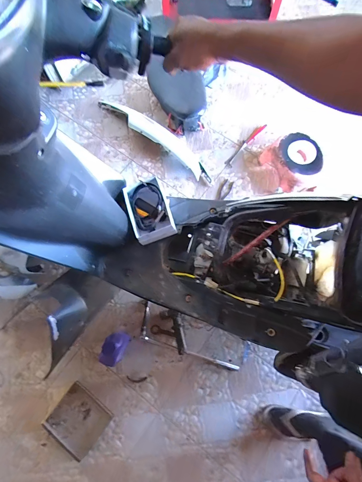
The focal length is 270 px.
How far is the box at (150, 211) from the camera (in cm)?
100.2
